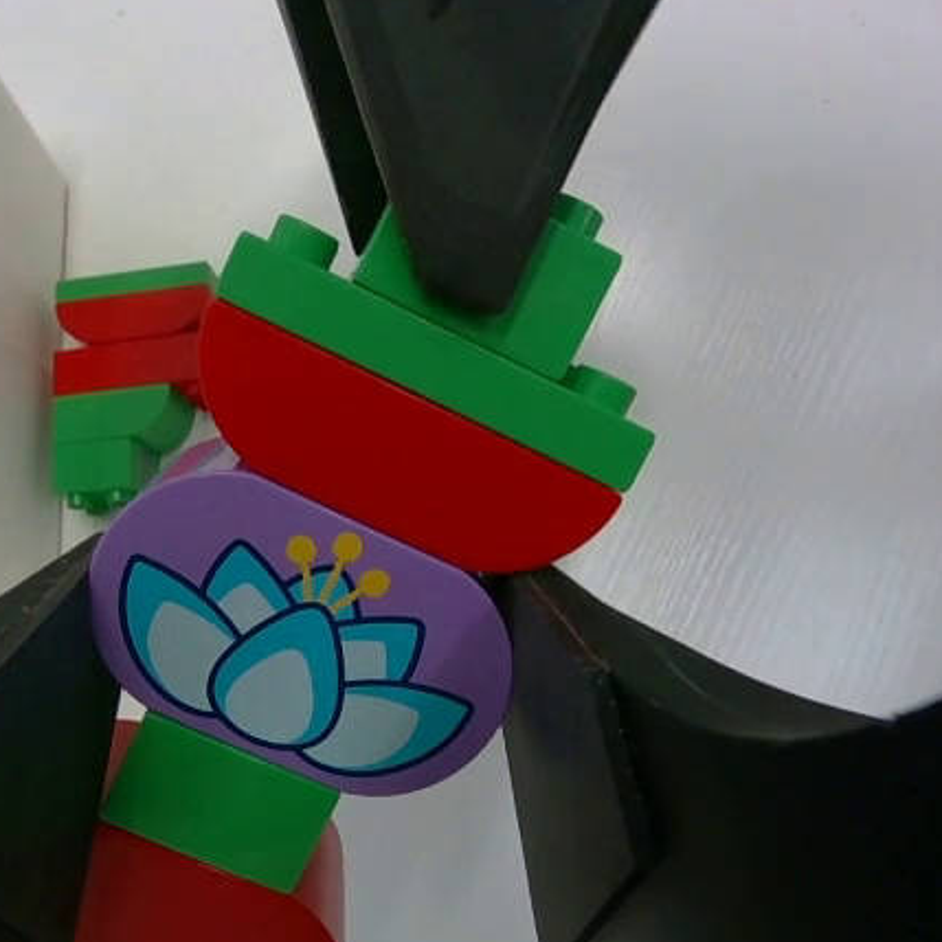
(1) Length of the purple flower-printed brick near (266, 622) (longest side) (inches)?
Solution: 2.5 in
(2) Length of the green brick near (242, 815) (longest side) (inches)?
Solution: 1.3 in
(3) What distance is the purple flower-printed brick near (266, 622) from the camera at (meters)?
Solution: 0.121 m
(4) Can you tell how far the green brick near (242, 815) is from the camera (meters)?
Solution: 0.130 m
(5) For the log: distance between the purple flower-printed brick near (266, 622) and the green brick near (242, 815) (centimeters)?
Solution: 3.3 cm
